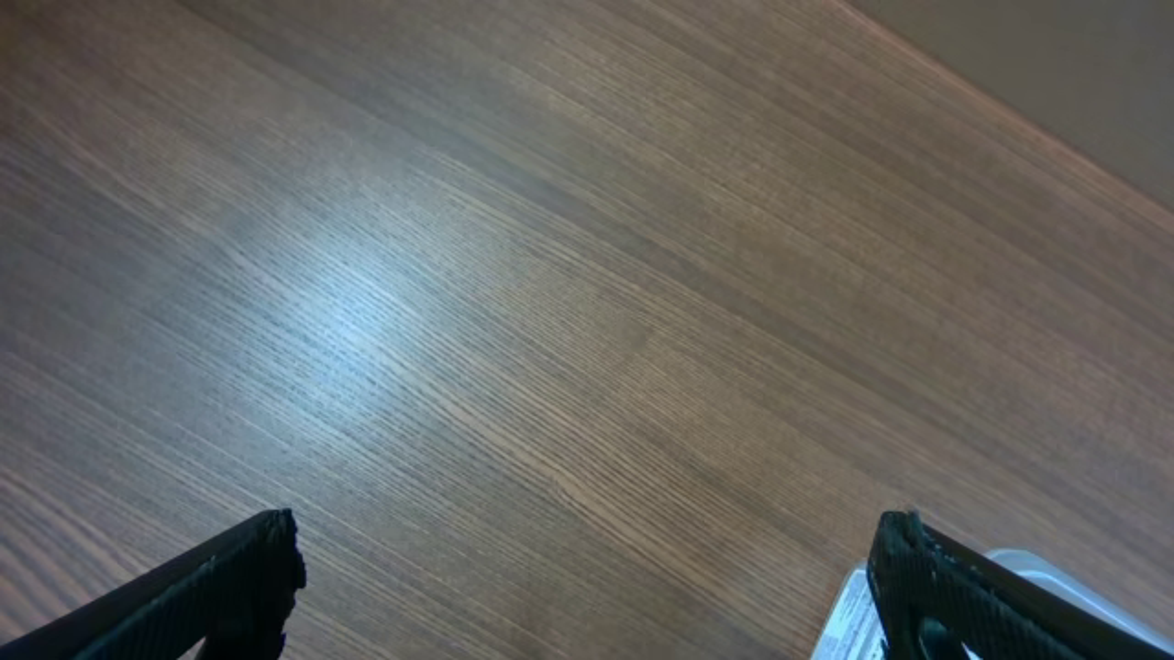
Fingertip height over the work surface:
19.8 centimeters
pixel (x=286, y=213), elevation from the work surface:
0.0 centimeters
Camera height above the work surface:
29.8 centimeters
